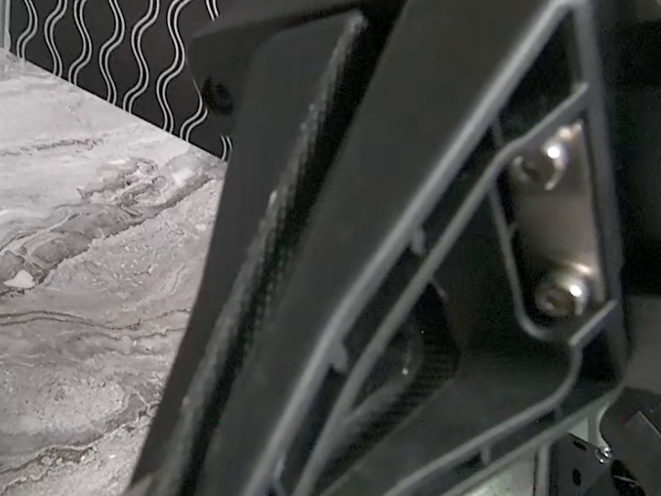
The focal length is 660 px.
Input: From this vantage point, how far off is pixel (408, 438) in mm?
Output: The depth is 95 mm.
Input: Is it more than 200 mm from the camera to pixel (52, 445)?
Output: Yes
Input: Is pixel (453, 174) farther from the camera than pixel (121, 186), or is it the other way around?
Output: Pixel (121, 186) is further away.
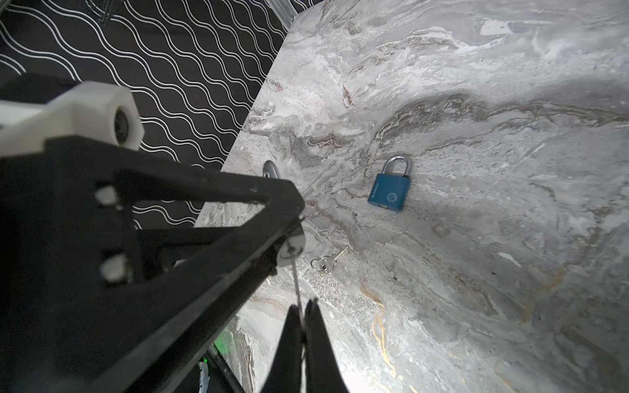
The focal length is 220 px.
Input: From this vantage point, how far off is pixel (251, 192) in mm?
Output: The depth is 87 mm.
Input: Is it more than 420 mm from the camera to pixel (408, 380)?
Output: No
Input: Is pixel (380, 275) farther from the camera than pixel (421, 363), or is it the other way around?
Output: Pixel (380, 275) is further away.
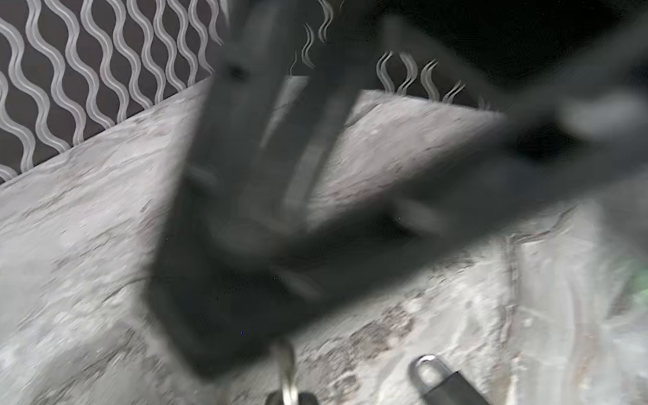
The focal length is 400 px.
Input: From this vantage point, how far off is pixel (141, 248) in mm?
Output: The depth is 403 mm.
Input: Is it more than 170 mm from the camera to pixel (38, 246)?
Output: Yes
Input: Is pixel (65, 121) farther from the camera than pixel (588, 376), or is it the other way around?
Output: Pixel (65, 121) is further away.
